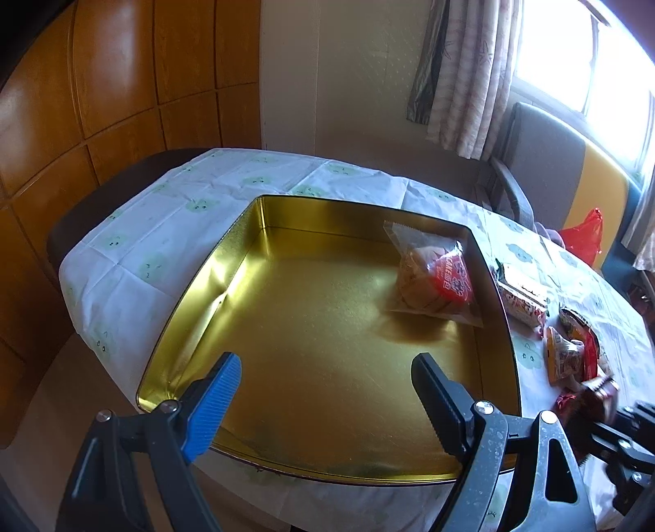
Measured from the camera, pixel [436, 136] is 0.896 m away.
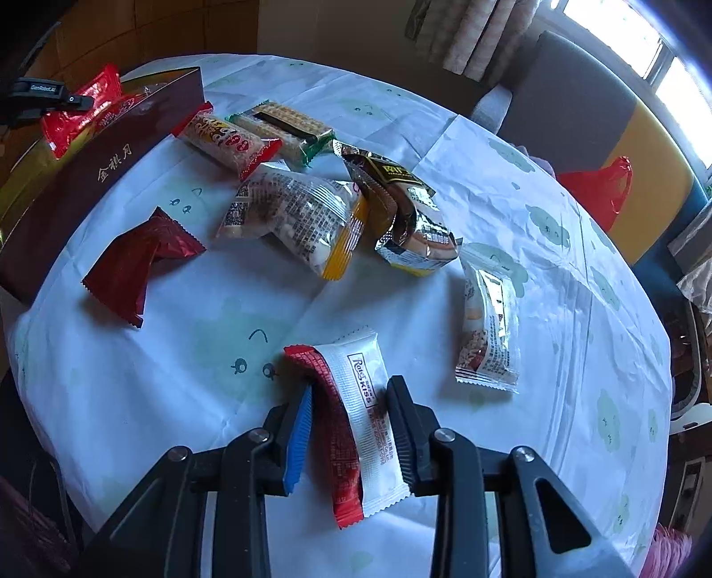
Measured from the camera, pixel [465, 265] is 0.165 m away.
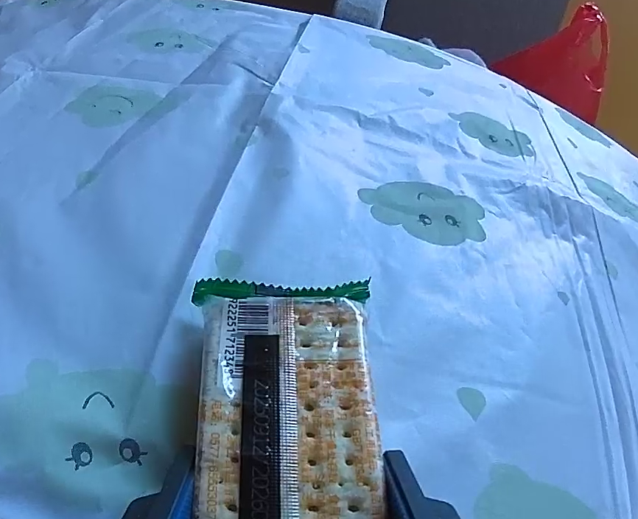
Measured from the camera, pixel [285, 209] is 0.191 m away.
